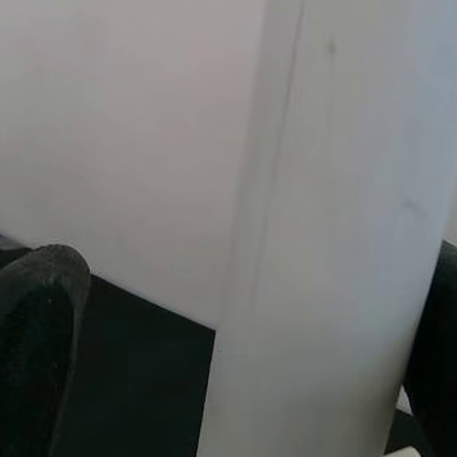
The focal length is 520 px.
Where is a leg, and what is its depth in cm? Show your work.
Position in the image: (356, 182)
Edges: (244, 178), (449, 210)
Size in pixels = √((449 - 244)² + (210 - 178)²) = 207 px
Real size ≈ 2.9 cm
Distance = focal length · real size / size in pixels = 520 · 2.9 / 207 = 7.3 cm
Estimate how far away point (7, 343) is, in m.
0.067
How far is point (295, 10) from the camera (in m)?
0.067
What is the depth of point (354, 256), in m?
0.069
